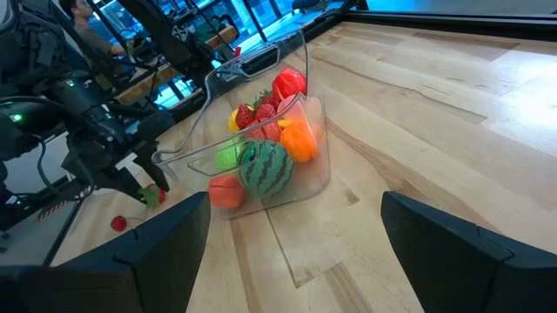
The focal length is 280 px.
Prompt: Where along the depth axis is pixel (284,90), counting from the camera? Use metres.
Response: 0.424 m

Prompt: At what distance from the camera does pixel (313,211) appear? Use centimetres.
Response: 28.3 cm

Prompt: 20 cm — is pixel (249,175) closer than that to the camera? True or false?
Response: false

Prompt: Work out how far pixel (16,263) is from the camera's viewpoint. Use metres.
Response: 0.516 m

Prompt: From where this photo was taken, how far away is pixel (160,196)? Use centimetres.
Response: 43.7 cm

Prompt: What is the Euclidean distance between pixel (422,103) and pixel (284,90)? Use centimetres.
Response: 18.9 cm

